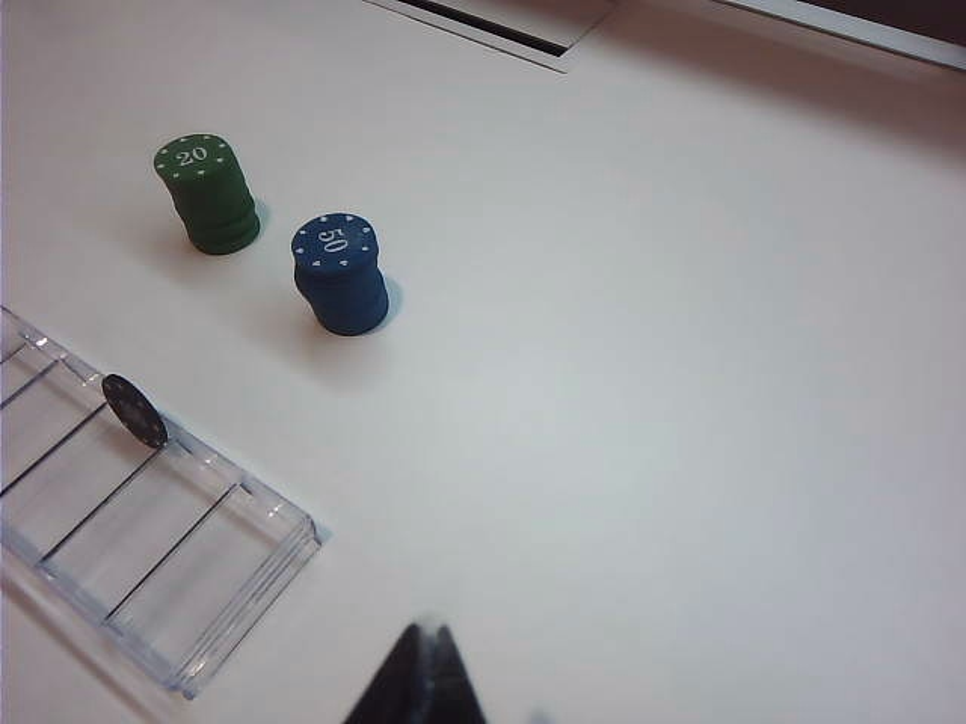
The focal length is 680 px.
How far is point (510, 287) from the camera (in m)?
0.371
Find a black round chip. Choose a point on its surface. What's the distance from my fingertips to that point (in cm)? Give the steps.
Where the fingertips would meet: at (427, 626), depth ≈ 9.6 cm
Black round chip: at (135, 409), depth ≈ 29.8 cm
Ahead = object depth - fingertip depth = 29.8 - 9.6 = 20.2 cm
Right of the fingertips ≈ -14.5 cm
Down from the fingertips ≈ -1.6 cm
Straight-line distance = √(ahead² + right² + down²) = √(20.2² + (-14.5)² + (-1.6)²) = 24.9 cm
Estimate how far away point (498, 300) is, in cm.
36.5
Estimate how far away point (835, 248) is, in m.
0.384
